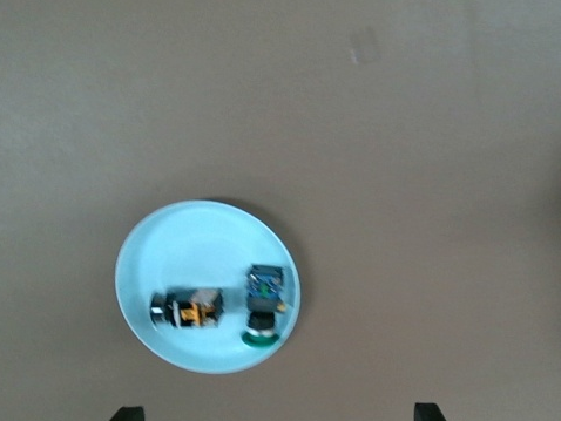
Input: How far is it from the point @ (191, 309) over to the spot at pixel (385, 36)?
Output: 0.309 metres.
Input: Quick one: depth of the spot at pixel (385, 36)?
Output: 0.409 metres.
Input: How far apart are the spot at pixel (21, 137) and the spot at pixel (316, 156) in real space, point to point?
Output: 0.287 metres.
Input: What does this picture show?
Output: It shows a round light blue plate holding two small dark gadget-like parts, seen from above on a plain greyish-brown surface.
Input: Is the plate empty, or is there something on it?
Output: Not empty; it holds two items
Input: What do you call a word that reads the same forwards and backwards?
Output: A word that reads the same both ways is called a palindrome.
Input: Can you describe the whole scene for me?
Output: A light blue plate sits on a plain greyish-brown surface, with two small dark parts resting on it, one with orange details and the other with blue and green ones. The surface around it is mostly bare, apart from a faint patch near the top. Two dark tips poke in at the bottom edge, probably the gripper's fingers.
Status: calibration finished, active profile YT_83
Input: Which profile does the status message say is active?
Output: The active profile is YT_83.
